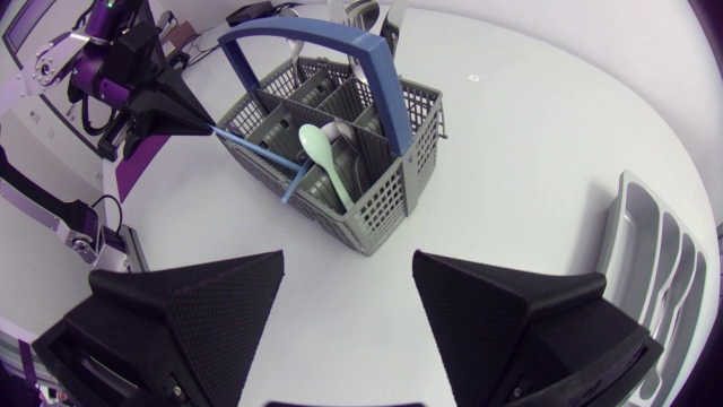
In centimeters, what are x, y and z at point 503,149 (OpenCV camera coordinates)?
(20.3, -5.4, 29.8)

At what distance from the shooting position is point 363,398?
198mm

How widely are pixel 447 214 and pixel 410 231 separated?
4.7 cm

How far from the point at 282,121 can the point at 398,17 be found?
17.6 centimetres

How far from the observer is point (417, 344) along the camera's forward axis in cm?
21.7

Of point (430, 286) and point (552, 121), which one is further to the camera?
point (552, 121)

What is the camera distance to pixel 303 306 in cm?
26.4

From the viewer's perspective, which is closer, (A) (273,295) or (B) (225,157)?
(A) (273,295)

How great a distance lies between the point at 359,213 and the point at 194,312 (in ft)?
0.485

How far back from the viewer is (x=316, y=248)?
0.973 ft

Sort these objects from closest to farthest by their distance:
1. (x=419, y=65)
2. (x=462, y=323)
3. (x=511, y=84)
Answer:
(x=462, y=323) → (x=511, y=84) → (x=419, y=65)

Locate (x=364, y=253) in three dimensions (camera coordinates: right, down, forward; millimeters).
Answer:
(14, 67, 267)

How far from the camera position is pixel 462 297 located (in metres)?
0.067

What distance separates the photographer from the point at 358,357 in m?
0.223

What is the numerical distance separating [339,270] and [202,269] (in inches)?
8.85

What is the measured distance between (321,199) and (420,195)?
0.129 metres

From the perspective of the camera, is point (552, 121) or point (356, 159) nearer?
point (356, 159)

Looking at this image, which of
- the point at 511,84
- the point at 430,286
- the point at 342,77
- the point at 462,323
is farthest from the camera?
the point at 511,84

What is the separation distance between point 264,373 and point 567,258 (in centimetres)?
37.3

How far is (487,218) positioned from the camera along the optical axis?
0.261 metres

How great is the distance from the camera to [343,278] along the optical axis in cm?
27.1

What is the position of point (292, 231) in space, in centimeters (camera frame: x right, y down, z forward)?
(-7.4, 5.1, 31.6)

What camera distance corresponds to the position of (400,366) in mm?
208
